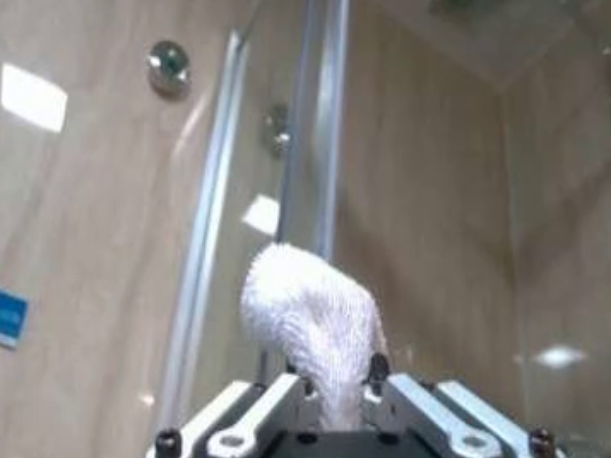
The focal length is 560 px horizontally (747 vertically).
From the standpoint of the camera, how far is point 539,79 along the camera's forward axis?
1.527m

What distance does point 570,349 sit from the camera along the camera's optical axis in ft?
4.049

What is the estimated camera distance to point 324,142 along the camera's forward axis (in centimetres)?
66.8

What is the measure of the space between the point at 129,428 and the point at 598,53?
1.251 metres

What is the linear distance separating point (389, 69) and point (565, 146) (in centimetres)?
46.8

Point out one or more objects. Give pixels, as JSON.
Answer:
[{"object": "towel", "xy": [310, 317]}]

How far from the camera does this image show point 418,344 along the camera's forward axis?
4.024 ft

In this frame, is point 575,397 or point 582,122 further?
point 582,122

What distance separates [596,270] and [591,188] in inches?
6.18

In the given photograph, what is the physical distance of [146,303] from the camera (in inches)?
38.77

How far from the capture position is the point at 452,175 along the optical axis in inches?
57.10

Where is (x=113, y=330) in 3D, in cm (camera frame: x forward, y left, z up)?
(94.6, 32.4, -12.8)

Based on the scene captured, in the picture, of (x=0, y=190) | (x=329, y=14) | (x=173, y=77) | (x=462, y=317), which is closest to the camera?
(x=329, y=14)

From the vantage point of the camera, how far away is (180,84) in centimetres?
114.0

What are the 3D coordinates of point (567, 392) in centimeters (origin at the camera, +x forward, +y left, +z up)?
(121.6, -56.6, -26.4)

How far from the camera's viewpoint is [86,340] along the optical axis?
920 mm

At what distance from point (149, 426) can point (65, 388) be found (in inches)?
5.50

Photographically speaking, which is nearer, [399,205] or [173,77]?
[173,77]
